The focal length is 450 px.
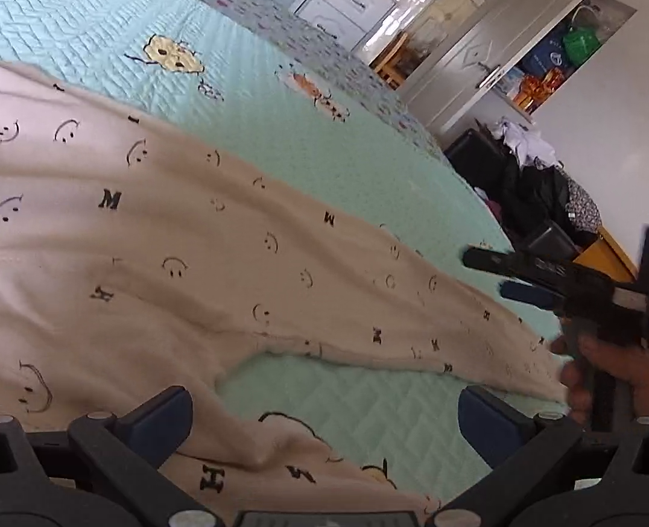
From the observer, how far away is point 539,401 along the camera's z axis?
0.453m

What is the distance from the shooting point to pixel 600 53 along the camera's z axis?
2134 millimetres

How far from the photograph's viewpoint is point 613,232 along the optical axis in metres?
1.806

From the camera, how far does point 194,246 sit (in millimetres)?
237

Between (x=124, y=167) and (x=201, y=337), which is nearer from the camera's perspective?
(x=201, y=337)

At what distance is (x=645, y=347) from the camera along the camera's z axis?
0.301 metres

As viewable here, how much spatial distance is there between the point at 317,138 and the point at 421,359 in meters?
0.323

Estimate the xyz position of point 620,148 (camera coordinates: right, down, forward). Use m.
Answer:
(1.502, -0.607, 1.889)

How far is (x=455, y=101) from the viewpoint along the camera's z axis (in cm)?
263.9

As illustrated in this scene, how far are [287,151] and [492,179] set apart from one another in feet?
5.354

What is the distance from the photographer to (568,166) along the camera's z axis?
212.0 centimetres

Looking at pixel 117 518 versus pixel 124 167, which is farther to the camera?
pixel 124 167

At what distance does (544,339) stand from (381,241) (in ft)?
1.189

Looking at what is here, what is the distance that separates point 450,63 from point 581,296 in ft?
9.703

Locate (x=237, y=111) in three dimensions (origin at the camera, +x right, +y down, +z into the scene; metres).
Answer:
(-0.087, -0.153, 0.432)

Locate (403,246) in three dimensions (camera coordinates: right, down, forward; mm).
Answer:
(81, -17, 459)

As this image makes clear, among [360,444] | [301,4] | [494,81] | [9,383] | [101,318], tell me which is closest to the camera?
[9,383]

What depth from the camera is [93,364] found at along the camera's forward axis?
0.147 meters

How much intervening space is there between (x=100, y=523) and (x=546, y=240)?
1.539 meters

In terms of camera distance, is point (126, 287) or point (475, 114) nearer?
point (126, 287)

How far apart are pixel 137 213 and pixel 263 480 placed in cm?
14.4

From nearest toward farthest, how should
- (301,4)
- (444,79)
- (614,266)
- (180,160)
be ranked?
(180,160) < (614,266) < (301,4) < (444,79)

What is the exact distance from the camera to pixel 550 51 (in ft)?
7.674
